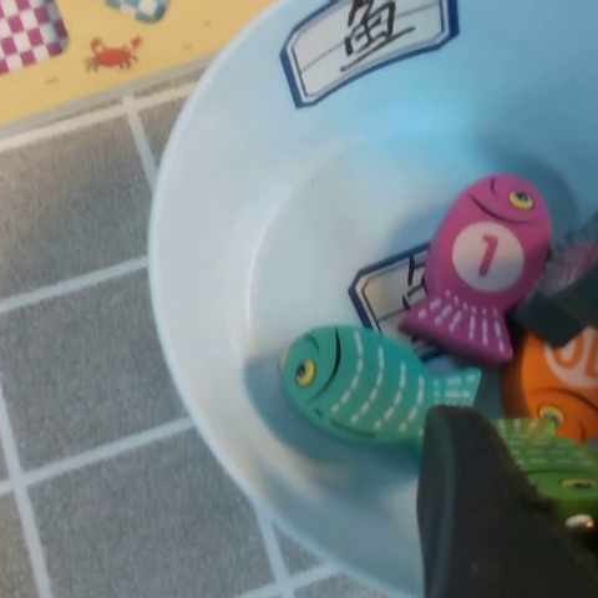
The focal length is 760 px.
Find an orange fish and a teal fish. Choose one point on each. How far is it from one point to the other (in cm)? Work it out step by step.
Orange fish: at (574, 375), depth ≈ 15.4 cm
Teal fish: at (363, 380), depth ≈ 15.1 cm
Gap in the image plane ≈ 4.3 cm
Depth gap = 15.4 − 15.1 = 0.3 cm
Distance = √(gap in the image plane² + depth gap²) = √(4.3² + 0.3²) = 4.3 cm
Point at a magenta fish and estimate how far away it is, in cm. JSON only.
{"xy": [481, 267], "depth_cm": 15.9}
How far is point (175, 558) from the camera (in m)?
0.158
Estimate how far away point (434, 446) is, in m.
0.109
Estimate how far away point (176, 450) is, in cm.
16.3
